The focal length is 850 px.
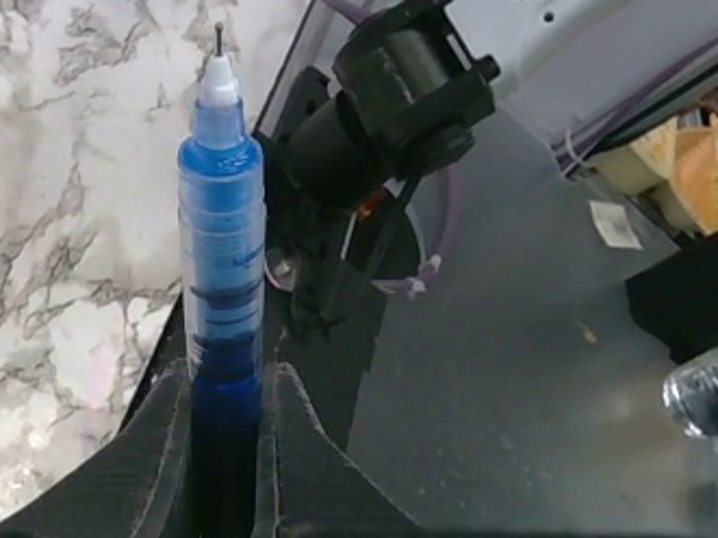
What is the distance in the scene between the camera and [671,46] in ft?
2.541

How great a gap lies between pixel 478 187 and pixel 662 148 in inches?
11.30

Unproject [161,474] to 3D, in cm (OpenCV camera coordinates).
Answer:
(-2.2, 2.3, 9.2)

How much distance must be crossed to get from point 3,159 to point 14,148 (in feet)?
0.036

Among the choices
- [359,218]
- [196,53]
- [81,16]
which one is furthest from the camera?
[359,218]

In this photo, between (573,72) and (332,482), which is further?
(573,72)

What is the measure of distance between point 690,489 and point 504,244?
0.846 ft

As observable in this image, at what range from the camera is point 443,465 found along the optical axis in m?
0.532

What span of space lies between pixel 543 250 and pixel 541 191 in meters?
0.073

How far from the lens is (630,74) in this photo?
0.798m

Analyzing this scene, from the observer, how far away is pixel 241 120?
90mm

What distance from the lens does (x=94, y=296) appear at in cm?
41.3

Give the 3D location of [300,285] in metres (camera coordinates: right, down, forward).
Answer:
(-0.036, 0.010, 0.510)

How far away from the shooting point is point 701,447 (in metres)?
0.775

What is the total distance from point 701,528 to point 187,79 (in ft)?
1.766

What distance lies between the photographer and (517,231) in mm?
727

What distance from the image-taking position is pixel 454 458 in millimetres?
541

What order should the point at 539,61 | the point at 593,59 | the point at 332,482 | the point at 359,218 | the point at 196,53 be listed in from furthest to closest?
the point at 593,59 → the point at 359,218 → the point at 196,53 → the point at 539,61 → the point at 332,482

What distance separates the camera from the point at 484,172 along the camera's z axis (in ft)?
2.410

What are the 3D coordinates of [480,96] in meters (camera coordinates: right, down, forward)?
(0.064, -0.091, 0.460)

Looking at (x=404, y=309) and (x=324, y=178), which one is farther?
(x=404, y=309)

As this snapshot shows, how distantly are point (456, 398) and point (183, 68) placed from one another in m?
0.279

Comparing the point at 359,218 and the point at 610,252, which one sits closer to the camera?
the point at 359,218
